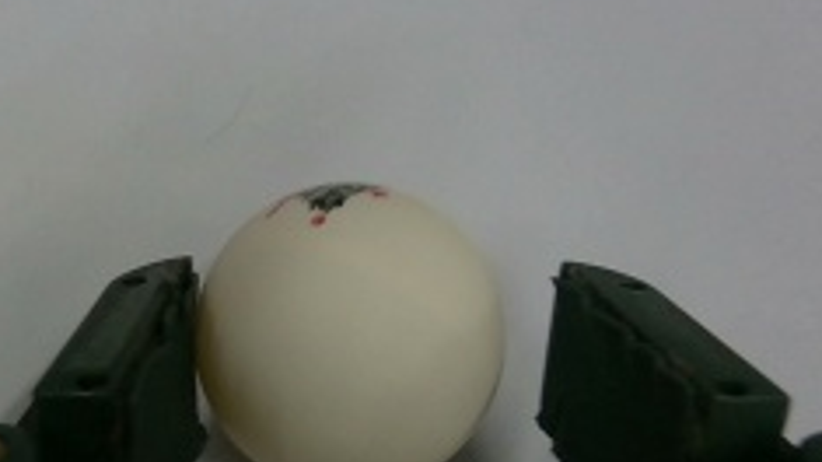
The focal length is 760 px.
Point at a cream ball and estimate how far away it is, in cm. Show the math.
Position in the image: (351, 337)
Edge pixels: (197, 337), (505, 337)
Apparent span = 505 - 197 = 308 px
True span ~ 3.3 cm
Depth = focal length * true span / apparent span = 760 * 3.3 / 308 = 8.1 cm
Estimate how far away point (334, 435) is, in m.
0.084
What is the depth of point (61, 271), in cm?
12.2
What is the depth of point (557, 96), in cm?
14.5
